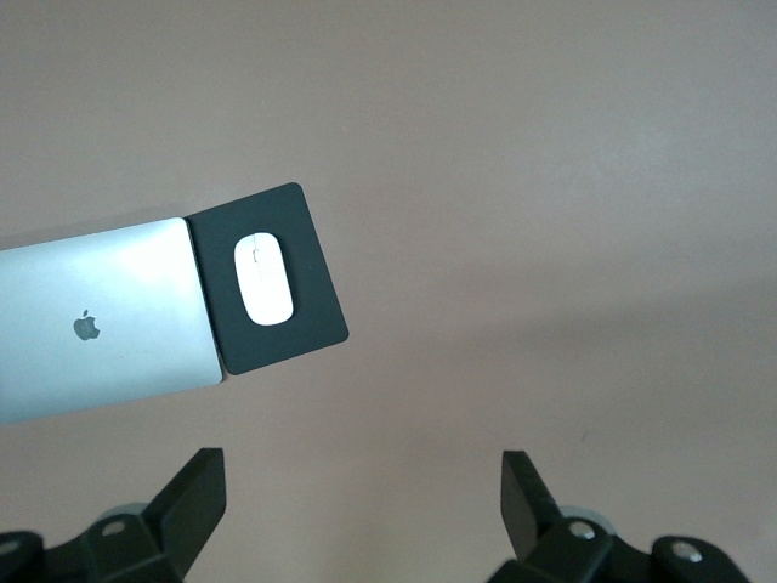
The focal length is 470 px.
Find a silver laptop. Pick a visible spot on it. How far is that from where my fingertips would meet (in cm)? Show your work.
Where the fingertips would meet: pixel (362, 474), depth ≈ 16.4 cm
Silver laptop: pixel (106, 324), depth ≈ 57.3 cm
Ahead = object depth - fingertip depth = 57.3 - 16.4 = 40.9 cm
Right of the fingertips ≈ -34.1 cm
Down from the fingertips ≈ -2.8 cm
Total distance = √(ahead² + right² + down²) = √(40.9² + (-34.1)² + (-2.8)²) = 53.3 cm
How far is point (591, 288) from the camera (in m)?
0.605
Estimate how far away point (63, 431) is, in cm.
59.6
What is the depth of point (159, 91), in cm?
55.8
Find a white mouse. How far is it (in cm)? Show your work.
Position in the image: (262, 279)
Edge pixels: (252, 235), (273, 325)
Size in the image = √((273 - 252)² + (325 - 235)²) = 92 px
True size ≈ 11.2 cm
Depth = focal length × true size / size in the image = 470 × 11.2 / 92 = 57.2 cm
